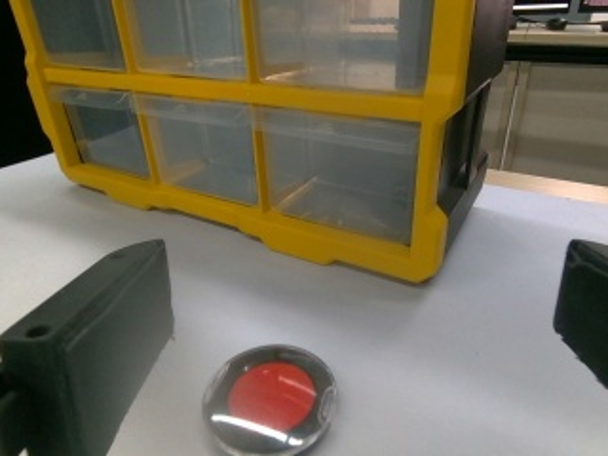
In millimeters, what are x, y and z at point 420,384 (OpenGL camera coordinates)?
(58, -77, -199)

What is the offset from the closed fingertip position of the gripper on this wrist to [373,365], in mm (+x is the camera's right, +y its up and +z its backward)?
(22, -63, -100)

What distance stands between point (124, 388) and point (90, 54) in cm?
35.8

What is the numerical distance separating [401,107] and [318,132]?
0.05 metres

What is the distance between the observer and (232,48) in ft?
0.90

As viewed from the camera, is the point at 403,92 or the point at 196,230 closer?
the point at 403,92

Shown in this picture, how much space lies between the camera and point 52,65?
384mm

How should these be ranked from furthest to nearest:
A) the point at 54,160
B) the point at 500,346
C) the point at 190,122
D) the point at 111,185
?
the point at 54,160 > the point at 111,185 > the point at 190,122 > the point at 500,346

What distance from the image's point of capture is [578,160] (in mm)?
1307

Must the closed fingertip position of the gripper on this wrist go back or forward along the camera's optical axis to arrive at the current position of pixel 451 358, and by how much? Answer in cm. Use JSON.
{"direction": "forward", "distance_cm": 10.1}

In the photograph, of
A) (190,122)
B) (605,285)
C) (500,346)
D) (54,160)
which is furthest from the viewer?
(54,160)

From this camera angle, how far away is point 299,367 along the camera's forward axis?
0.20 metres

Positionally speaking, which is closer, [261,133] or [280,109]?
[280,109]

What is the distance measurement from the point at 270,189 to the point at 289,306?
0.307 feet

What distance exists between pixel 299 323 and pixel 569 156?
1422 mm

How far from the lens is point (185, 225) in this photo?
14.12 inches

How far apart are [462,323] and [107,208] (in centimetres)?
32.9

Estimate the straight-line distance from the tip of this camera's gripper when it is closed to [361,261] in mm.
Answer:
163

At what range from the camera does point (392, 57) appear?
0.22 m

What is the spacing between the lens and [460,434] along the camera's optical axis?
175 mm

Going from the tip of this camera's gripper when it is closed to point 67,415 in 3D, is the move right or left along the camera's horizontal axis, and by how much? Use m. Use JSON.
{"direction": "left", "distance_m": 0.047}

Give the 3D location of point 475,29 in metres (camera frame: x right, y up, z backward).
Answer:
(0.087, 0.101, -0.204)

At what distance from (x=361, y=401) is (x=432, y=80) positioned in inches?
6.34

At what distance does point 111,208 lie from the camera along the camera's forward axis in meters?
0.40

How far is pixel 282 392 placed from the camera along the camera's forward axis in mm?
191

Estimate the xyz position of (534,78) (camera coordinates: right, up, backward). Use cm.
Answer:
(73.7, 47.6, -127.4)
